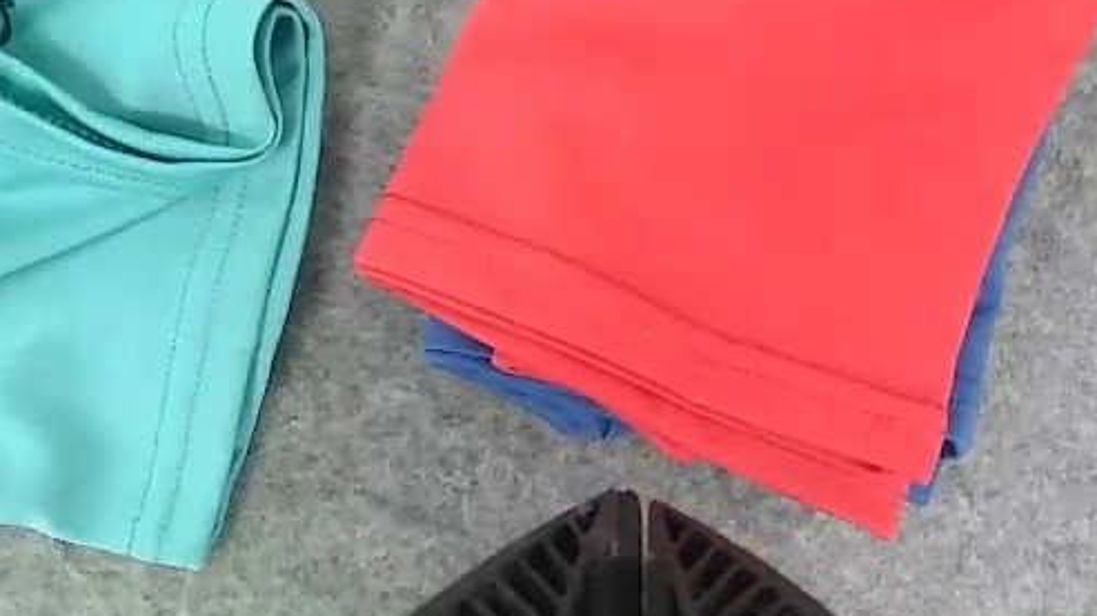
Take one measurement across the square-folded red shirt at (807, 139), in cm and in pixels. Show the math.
Actual span: about 13.0 cm
Edge pixels: (475, 7), (1002, 218)
Apparent span = sqrt((1002 - 475)^2 + (218 - 7)^2) = 568 px
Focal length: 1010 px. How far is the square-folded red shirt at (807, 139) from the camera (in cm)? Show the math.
Depth = focal length * actual span / apparent span = 1010 * 13.0 / 568 = 23.1 cm
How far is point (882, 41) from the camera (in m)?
0.235
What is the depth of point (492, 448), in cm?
27.4
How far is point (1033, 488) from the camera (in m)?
0.305
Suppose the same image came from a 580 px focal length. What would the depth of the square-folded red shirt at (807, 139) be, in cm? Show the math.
Depth = focal length * actual span / apparent span = 580 * 13.0 / 568 = 13.3 cm
